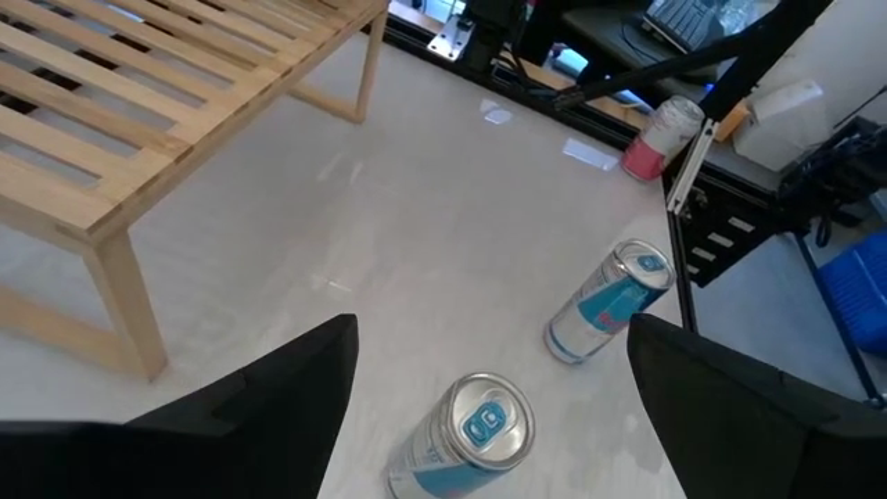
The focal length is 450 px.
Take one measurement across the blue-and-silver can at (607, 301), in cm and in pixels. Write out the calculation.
Actual size ≈ 13.7 cm
Edge pixels: (555, 355), (658, 251)
Size in the image = √((658 − 555)² + (355 − 251)²) = 146 px
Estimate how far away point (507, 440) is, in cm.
23.1
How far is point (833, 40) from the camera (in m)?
2.93
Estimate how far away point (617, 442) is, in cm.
40.4
